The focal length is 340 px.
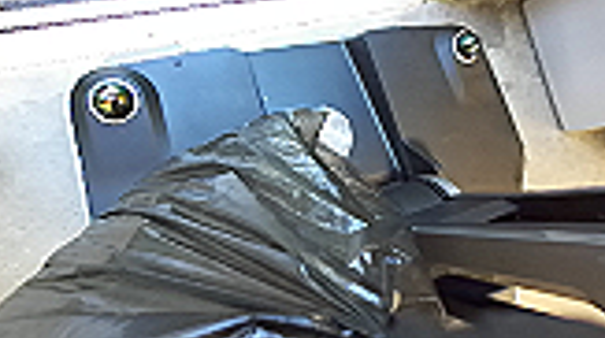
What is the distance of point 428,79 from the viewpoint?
546 mm

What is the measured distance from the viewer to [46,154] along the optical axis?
0.605 metres

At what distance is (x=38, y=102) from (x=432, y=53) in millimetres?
705

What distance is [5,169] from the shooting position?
58.6 cm

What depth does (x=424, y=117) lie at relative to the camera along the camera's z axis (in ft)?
1.740

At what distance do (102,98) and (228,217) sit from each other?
33.2 centimetres

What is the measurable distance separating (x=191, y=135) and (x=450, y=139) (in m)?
0.393

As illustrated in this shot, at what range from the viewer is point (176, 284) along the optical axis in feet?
0.447

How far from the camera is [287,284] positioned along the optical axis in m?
0.152

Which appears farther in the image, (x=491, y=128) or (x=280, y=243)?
(x=491, y=128)

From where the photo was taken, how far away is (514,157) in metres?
0.566

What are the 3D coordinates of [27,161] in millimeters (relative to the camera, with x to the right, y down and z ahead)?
(-490, -13, 596)

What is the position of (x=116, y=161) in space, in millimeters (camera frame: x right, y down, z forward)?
(-214, -9, 386)

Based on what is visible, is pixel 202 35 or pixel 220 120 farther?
pixel 202 35

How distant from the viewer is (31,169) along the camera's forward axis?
596 mm

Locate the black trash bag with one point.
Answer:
(224, 232)

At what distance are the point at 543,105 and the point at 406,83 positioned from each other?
0.757 metres

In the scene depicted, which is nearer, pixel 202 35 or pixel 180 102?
pixel 180 102
